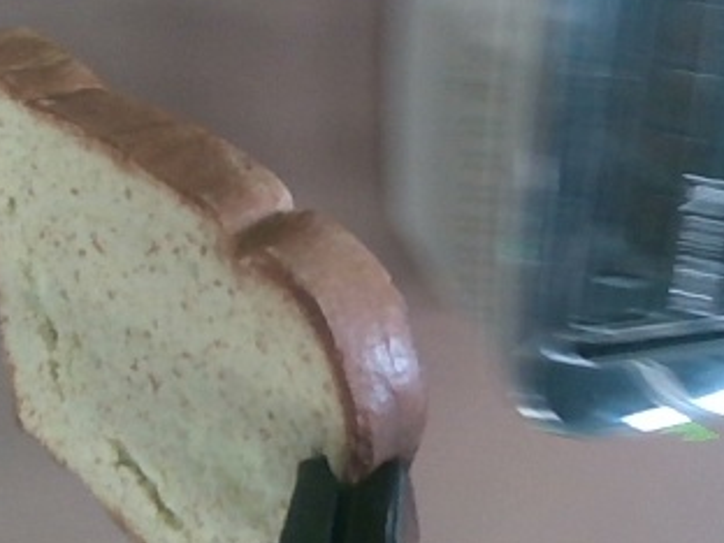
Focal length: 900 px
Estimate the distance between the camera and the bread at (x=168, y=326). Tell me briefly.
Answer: About 18.2 cm from the camera.
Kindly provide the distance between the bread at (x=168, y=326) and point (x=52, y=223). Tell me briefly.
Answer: Approximately 4.2 cm.
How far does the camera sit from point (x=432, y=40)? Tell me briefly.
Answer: Around 42.3 cm.
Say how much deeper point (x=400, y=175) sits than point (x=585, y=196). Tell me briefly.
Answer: 17.9 cm more distance.
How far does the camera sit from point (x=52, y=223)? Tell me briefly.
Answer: Depth: 20.2 cm.
